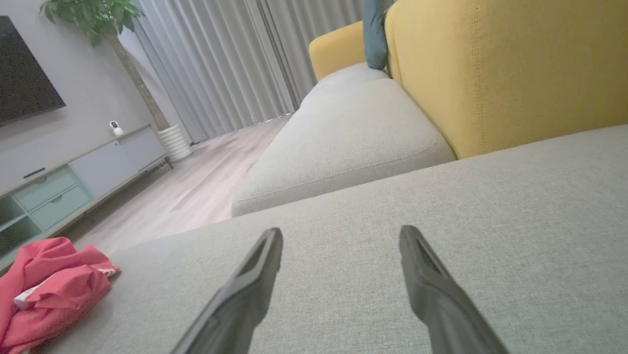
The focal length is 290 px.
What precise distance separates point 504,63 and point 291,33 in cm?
350.7

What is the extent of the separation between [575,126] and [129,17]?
145.42 inches

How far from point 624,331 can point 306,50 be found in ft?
12.66

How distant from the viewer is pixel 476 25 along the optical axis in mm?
476

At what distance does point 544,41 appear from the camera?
1.460 ft

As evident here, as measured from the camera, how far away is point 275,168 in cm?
76.7

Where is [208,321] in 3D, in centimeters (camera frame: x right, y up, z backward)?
(-2.5, -3.5, -6.8)

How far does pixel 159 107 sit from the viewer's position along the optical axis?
3.70 meters

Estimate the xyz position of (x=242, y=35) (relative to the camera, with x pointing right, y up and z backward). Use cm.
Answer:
(-82.9, 164.7, -366.9)

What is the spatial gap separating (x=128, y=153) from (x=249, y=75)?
1.75 meters

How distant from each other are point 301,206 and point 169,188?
7.730 ft

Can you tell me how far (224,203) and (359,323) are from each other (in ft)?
5.33

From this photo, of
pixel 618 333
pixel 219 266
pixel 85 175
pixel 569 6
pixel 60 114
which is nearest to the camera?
pixel 618 333

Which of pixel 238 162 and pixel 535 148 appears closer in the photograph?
pixel 535 148

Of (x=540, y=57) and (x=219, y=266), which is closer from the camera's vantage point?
(x=219, y=266)

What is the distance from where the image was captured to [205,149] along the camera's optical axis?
3588 mm

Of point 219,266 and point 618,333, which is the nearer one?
point 618,333

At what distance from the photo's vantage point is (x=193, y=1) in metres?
3.61

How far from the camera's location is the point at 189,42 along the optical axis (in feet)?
12.44

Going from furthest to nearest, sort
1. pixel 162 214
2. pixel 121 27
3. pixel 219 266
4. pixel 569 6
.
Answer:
1. pixel 121 27
2. pixel 162 214
3. pixel 569 6
4. pixel 219 266

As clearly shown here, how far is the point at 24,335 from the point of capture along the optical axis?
341 millimetres

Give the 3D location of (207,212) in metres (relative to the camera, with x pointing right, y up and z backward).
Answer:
(-0.609, -0.206, -1.702)

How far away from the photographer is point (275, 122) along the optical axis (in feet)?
12.01
